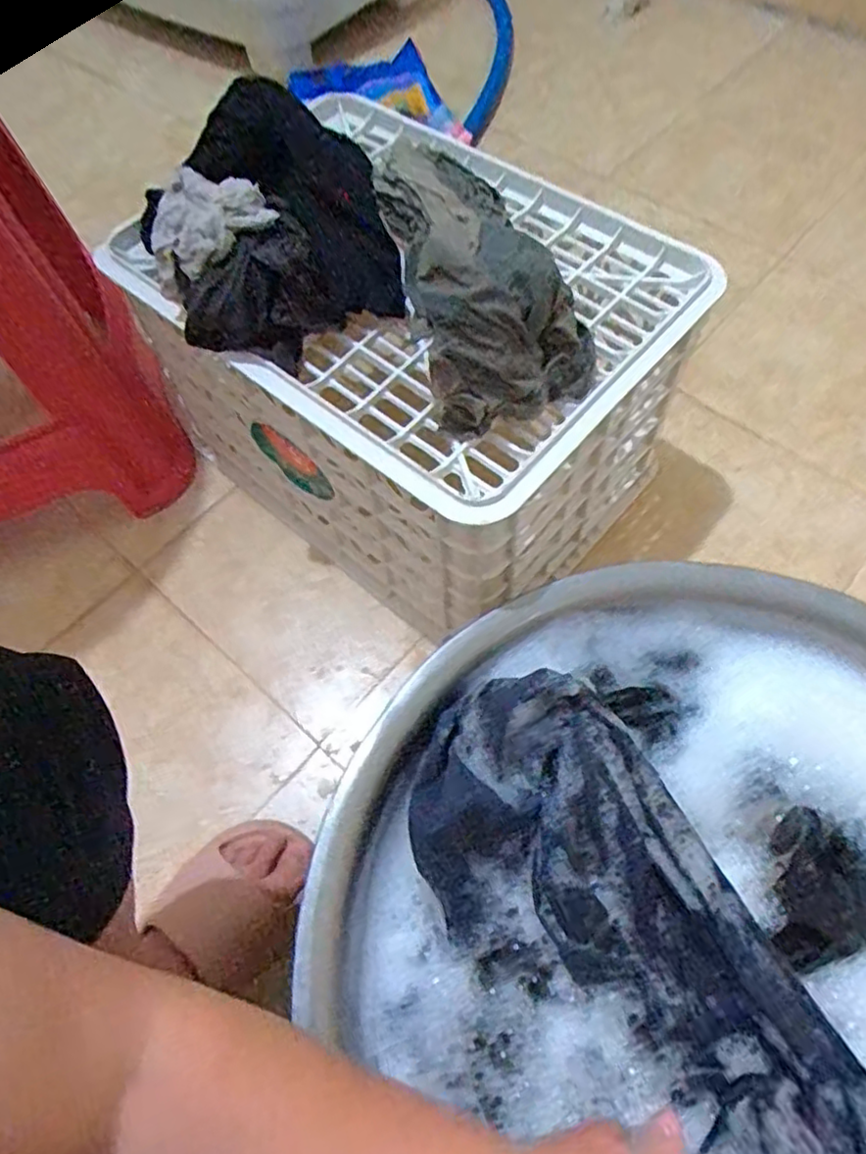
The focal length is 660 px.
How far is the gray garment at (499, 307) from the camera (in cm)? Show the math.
Opposite edges: (399, 136), (482, 436)
Actual size ≈ 23.6 cm
Size in pixels = √((482 - 399)² + (436 - 136)²) = 311 px
Distance = focal length × actual size / size in pixels = 660 × 23.6 / 311 = 50.1 cm
